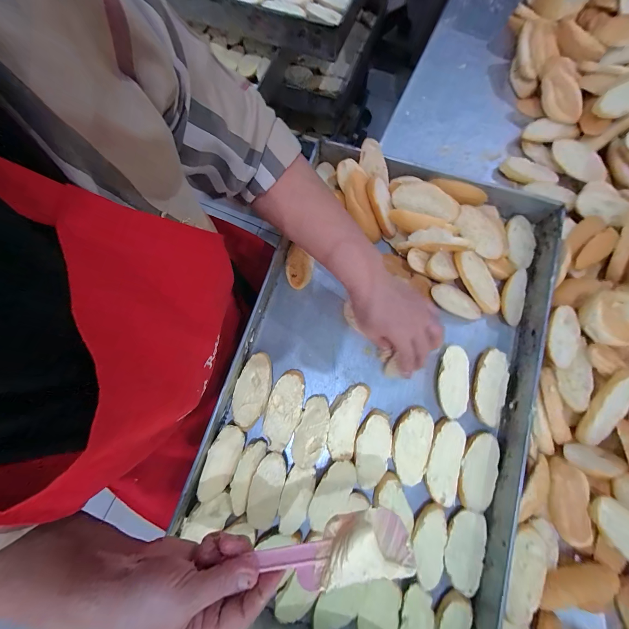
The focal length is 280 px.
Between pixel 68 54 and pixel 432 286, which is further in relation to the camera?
pixel 432 286

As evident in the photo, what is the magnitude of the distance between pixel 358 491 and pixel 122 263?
354 mm

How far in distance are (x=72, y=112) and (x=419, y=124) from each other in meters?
0.530

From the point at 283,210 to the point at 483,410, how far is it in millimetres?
350

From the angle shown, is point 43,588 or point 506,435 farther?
point 506,435

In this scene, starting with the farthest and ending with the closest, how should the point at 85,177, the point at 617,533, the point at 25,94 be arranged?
the point at 617,533, the point at 85,177, the point at 25,94

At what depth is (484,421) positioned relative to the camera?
14.00 inches

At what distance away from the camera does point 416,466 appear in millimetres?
342

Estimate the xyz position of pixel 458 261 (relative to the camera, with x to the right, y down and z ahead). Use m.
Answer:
(0.195, -0.072, 0.374)

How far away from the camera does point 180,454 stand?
15.14 inches

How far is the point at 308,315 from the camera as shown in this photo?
0.403 metres

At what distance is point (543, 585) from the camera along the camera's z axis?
1.003ft

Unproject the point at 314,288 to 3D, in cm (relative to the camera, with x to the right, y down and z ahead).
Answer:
(-0.1, -3.9, 41.3)

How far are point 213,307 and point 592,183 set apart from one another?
0.580 metres

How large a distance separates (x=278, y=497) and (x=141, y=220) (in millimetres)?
336

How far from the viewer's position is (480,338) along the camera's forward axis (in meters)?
0.394

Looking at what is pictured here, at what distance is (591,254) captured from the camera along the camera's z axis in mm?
371

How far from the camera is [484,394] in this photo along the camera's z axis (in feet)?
1.177

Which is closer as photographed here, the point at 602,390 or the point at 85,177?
the point at 85,177

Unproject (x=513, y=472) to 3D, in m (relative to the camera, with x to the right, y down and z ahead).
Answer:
(0.231, 0.183, 0.322)

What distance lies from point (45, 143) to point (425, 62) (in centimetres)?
63.8

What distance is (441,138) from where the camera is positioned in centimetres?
47.7

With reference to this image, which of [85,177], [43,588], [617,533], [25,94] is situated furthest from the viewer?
[617,533]
